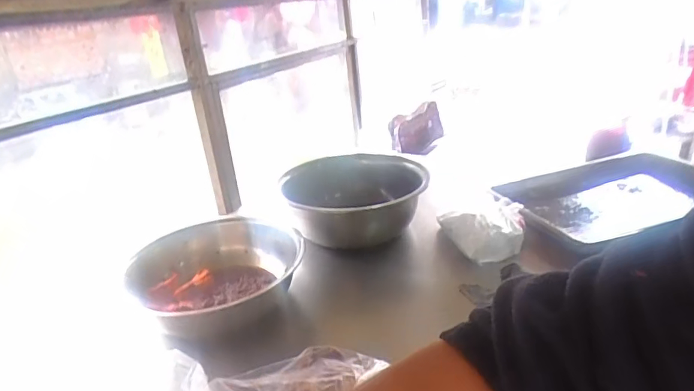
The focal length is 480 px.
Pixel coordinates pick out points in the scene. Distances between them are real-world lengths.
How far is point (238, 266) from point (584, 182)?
3.455 ft

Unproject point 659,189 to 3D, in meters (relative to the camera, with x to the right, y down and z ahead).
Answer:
(0.890, -0.016, 1.355)

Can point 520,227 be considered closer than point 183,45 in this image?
Yes

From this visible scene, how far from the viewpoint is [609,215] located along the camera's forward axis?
1.302 metres

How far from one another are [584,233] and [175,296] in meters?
1.011

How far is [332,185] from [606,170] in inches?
34.67

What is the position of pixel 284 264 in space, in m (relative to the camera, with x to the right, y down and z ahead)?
(-0.152, 0.168, 1.167)

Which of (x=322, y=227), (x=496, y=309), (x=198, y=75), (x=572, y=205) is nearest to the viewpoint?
(x=496, y=309)

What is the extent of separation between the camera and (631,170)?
61.46 inches

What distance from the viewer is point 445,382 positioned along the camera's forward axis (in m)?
0.327

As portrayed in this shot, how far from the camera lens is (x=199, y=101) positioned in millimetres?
1528

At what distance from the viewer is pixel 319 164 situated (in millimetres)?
1477

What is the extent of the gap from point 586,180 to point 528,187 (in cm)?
25.0

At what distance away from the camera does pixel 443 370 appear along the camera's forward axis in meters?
0.335

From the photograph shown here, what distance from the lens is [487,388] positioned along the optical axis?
1.034 feet

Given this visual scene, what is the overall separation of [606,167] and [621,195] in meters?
0.199

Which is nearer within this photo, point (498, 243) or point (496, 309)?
point (496, 309)

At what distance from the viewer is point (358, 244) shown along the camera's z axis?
1278mm

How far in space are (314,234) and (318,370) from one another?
23.81 inches

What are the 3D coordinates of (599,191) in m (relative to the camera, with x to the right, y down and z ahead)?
(0.742, -0.013, 1.402)

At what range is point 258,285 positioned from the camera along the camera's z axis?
41.26 inches

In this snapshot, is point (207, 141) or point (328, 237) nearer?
point (328, 237)

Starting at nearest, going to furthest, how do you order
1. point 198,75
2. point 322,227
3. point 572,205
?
point 322,227 → point 572,205 → point 198,75
